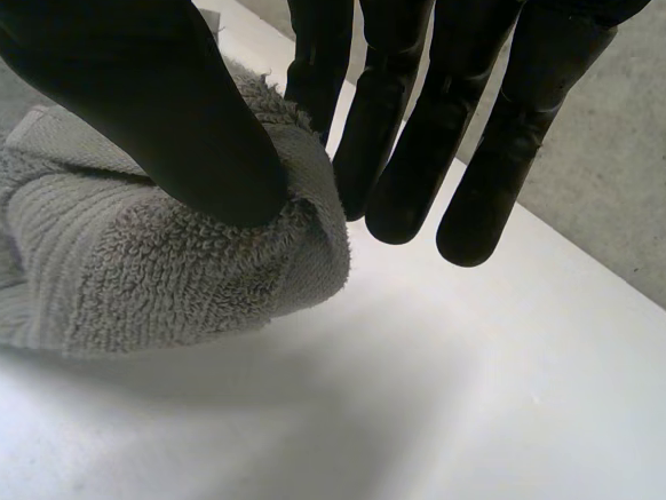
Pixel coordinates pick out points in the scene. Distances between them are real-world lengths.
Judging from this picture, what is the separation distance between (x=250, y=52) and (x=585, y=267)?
537 millimetres

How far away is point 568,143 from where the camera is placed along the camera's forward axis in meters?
0.576

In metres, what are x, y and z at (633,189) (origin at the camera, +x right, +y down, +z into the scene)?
(0.363, -0.073, 0.544)

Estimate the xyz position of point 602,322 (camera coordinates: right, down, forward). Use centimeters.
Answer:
(28.4, 7.6, 47.3)

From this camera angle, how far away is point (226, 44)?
0.651 m

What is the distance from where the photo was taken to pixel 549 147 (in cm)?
59.0

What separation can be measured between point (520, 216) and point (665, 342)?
0.210 meters

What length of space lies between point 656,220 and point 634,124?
4.60 inches

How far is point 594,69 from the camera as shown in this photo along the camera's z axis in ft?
1.775

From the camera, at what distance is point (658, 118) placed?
51.4 centimetres

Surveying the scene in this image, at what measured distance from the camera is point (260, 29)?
0.772m

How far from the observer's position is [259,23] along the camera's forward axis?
0.796m

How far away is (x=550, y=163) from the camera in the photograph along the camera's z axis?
1.946 ft

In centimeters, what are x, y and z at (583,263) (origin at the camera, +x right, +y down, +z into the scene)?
(30.5, 1.7, 54.9)

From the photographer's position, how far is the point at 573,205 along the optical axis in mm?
588

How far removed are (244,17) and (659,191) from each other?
0.689 m
